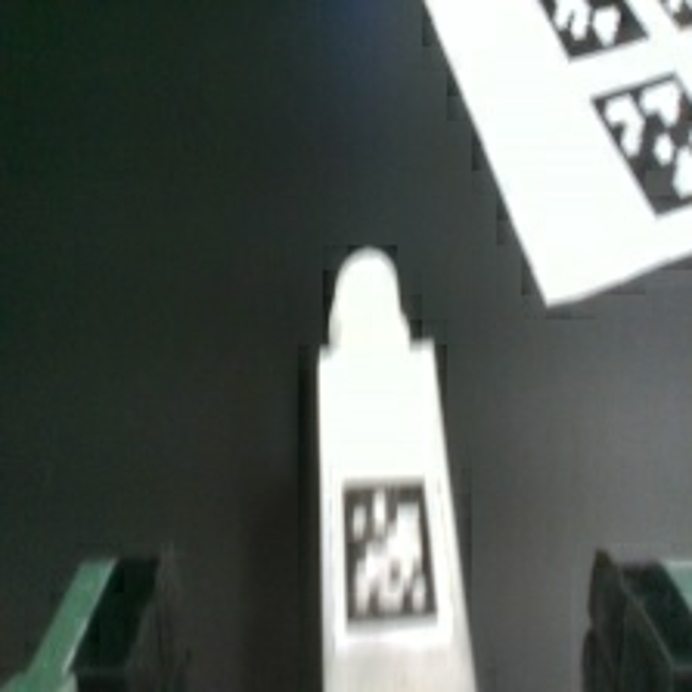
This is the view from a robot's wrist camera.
Estimate the distance between the camera and the spot at pixel (x=575, y=274). Report lengths in centimeters. Just the number. -> 18.3
Would you say the spot at pixel (x=13, y=476) or the spot at pixel (x=361, y=76) is farther from the camera? -> spot at pixel (x=361, y=76)
If you stretched a string from the spot at pixel (x=575, y=274) straight to the spot at pixel (x=13, y=476), how long would it be? Report lengths in centimeters. Just the number. -> 19.4
closest to cam between the spot at pixel (x=193, y=488) and the spot at pixel (x=414, y=302)? -> spot at pixel (x=193, y=488)
